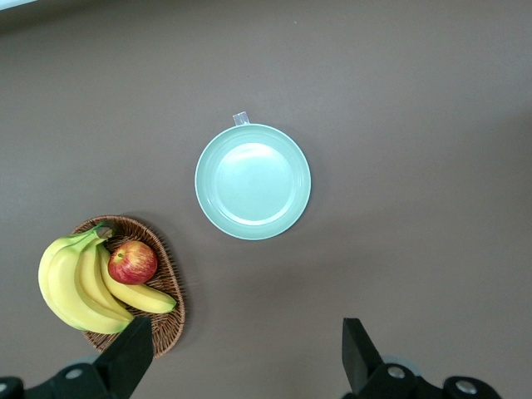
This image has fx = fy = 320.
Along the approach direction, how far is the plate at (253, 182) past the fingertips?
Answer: Roughly 0.41 m ahead of the tips.
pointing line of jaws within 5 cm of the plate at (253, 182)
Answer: no
